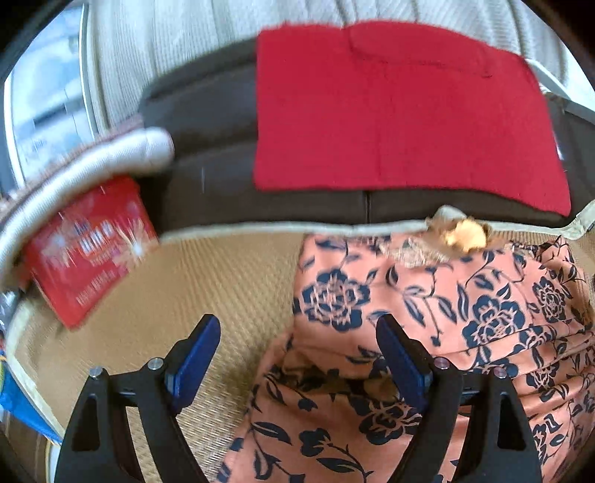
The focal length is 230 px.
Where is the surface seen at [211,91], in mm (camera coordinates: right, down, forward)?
(-230, -439, 467)

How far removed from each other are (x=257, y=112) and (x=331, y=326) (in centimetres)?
47.7

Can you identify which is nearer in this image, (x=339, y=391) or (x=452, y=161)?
(x=339, y=391)

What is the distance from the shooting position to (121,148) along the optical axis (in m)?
0.289

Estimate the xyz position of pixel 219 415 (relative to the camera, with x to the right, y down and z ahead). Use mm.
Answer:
(-68, 141, 158)

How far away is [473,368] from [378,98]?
1.549 ft

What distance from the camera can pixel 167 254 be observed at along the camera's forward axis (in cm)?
40.5

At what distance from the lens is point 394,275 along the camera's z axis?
0.244 meters

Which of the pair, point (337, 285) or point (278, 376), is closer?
point (278, 376)

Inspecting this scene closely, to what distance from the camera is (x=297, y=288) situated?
0.845 ft

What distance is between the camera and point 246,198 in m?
0.462

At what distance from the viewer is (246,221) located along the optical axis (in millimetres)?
482

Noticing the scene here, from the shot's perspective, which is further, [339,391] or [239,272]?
[239,272]

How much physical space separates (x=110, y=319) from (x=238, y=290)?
23.0 centimetres

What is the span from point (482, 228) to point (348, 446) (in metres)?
0.333

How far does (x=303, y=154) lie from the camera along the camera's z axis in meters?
0.417

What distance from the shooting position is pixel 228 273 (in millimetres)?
320

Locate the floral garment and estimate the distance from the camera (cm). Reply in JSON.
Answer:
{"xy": [446, 334], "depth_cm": 17.6}
